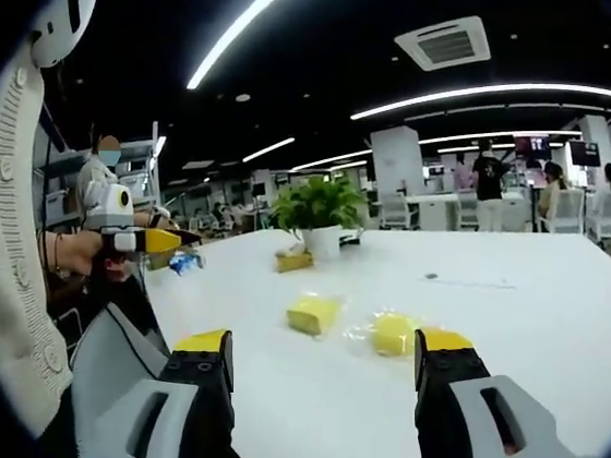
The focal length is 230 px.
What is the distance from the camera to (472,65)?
2.07 meters

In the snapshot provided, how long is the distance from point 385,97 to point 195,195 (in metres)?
5.30

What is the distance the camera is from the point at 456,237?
2.885 feet

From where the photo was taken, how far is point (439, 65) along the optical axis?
6.372ft

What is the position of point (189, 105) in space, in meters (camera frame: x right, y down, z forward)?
(-1.916, -1.990, 3.002)

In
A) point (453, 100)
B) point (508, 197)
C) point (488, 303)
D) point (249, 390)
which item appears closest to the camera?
point (249, 390)

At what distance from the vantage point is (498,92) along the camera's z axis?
8.860 ft

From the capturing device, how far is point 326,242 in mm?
870

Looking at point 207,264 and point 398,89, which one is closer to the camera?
point 207,264

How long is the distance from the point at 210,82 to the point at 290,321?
332.0 cm

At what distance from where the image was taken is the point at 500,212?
6.765 ft

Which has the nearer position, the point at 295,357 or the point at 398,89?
the point at 295,357

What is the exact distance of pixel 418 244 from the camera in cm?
89.3

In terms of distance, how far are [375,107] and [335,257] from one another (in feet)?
13.47

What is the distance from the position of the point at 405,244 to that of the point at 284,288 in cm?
56.6

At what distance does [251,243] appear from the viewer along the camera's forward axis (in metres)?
1.50

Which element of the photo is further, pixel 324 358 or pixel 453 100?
pixel 453 100

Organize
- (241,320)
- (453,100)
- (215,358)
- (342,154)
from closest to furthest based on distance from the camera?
1. (215,358)
2. (241,320)
3. (453,100)
4. (342,154)

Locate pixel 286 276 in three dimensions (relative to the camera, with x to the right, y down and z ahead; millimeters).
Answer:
(-66, 161, 772)

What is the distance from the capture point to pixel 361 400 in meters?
0.23

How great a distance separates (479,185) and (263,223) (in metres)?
4.69

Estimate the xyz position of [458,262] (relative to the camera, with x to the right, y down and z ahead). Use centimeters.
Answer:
(48.2, 10.5, 60.8)

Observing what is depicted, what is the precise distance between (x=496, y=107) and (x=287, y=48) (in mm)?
4689
